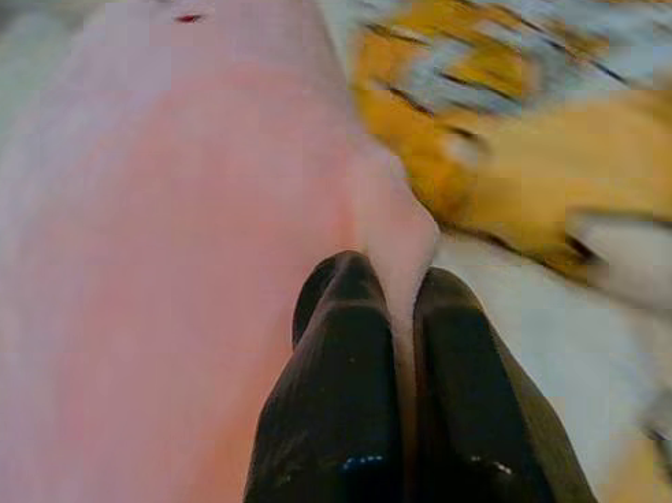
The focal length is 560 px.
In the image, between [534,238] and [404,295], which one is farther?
[534,238]

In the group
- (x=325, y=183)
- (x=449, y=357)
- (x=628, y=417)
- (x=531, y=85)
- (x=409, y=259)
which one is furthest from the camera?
(x=531, y=85)

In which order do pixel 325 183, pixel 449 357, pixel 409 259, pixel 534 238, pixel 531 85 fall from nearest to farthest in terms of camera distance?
pixel 449 357
pixel 409 259
pixel 325 183
pixel 534 238
pixel 531 85

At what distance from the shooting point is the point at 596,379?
279mm

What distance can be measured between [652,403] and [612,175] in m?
0.14

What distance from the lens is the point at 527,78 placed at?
52.4cm

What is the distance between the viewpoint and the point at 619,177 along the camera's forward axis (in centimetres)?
33.2

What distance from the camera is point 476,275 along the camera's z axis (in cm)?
35.1

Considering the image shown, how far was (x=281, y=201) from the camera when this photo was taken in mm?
125

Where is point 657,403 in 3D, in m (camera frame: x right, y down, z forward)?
(0.147, 0.070, 0.254)

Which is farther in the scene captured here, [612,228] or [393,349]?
[612,228]

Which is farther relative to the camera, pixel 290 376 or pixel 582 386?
pixel 582 386

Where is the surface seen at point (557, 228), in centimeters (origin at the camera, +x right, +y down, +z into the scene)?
(13.3, -1.3, 33.1)

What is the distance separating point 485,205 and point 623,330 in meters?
0.11

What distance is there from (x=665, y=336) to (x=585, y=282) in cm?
5.2

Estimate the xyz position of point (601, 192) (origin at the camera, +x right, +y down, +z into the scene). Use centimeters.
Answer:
(16.0, -3.6, 33.2)

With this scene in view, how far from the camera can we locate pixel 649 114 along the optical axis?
358mm

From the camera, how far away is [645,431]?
0.819ft

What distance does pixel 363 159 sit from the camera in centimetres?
11.7

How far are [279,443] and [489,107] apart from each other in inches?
18.79

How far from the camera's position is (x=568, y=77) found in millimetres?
511

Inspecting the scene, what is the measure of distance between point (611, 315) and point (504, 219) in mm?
88

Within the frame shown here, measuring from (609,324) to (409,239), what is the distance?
243mm
